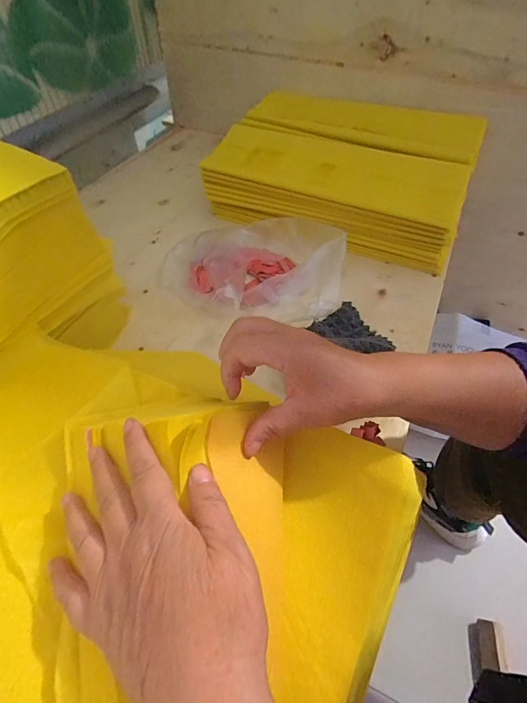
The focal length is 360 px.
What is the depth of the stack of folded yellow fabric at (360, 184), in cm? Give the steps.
Edges: (199, 166), (457, 235)
Physical span: about 42.8 cm
Span in the image = sqrt((457 - 199)^2 + (235 - 166)^2) = 267 px
Depth = focal length * physical span / span in the image = 360 * 42.8 / 267 = 57.7 cm
